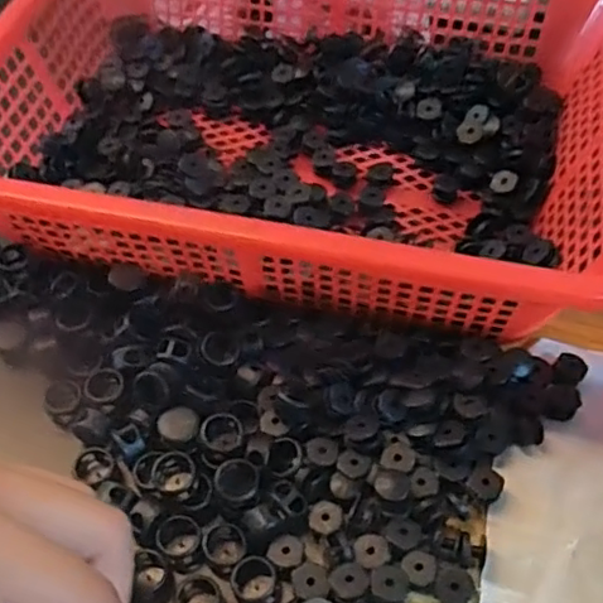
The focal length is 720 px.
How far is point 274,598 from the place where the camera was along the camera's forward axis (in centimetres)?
24.8

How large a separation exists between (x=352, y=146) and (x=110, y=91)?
5.42 inches

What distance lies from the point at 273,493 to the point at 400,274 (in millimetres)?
98

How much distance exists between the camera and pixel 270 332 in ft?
1.040

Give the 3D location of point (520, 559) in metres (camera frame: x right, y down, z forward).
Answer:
(0.081, 0.096, 0.262)

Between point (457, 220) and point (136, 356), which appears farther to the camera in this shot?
point (457, 220)

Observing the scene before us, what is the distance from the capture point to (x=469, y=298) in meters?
0.290

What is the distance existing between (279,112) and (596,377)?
0.214 meters

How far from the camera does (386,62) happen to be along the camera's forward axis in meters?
0.423

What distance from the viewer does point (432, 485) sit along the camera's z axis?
0.888 feet

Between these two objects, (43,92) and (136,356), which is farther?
(43,92)

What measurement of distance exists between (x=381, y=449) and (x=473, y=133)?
18.7 cm

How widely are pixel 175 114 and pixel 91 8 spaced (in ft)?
0.252

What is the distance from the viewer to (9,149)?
35.3 cm

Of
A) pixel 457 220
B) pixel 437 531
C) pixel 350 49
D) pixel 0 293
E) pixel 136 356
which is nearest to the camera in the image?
pixel 437 531

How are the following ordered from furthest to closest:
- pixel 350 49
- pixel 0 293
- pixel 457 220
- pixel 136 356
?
1. pixel 350 49
2. pixel 457 220
3. pixel 0 293
4. pixel 136 356

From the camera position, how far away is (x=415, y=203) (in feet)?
1.245

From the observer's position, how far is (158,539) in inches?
10.15

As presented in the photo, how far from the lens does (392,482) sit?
0.867ft

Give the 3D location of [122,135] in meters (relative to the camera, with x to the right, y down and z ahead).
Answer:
(-0.097, -0.089, 0.399)

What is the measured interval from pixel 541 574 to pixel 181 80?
32.2 cm

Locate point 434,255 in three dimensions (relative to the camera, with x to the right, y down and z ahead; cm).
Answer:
(5.1, -1.7, 28.1)

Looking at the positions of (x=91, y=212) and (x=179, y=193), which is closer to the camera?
(x=91, y=212)
